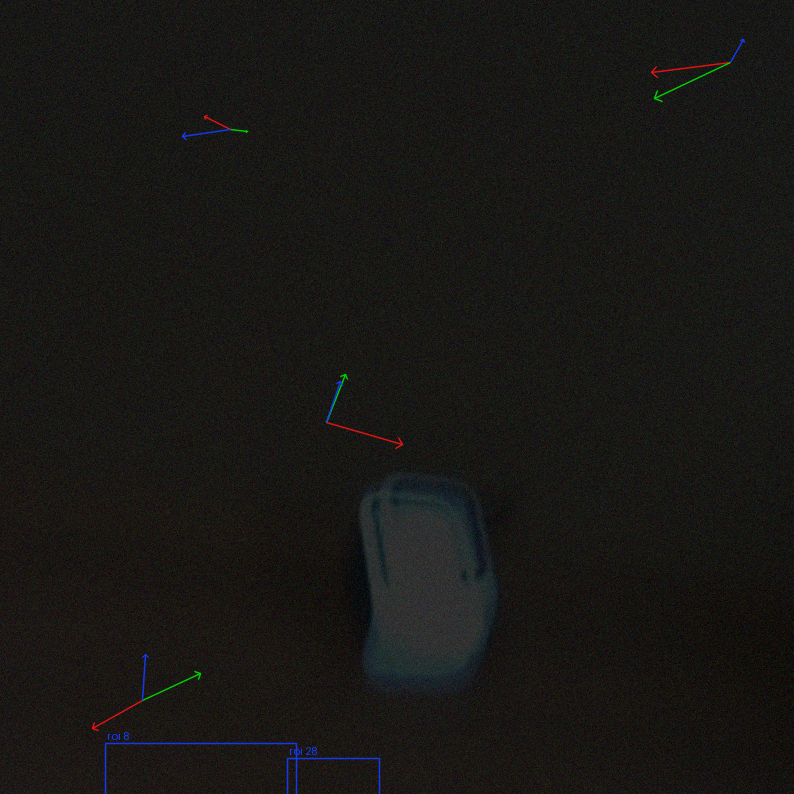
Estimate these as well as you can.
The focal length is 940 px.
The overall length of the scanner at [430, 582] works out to 170 millimeters.
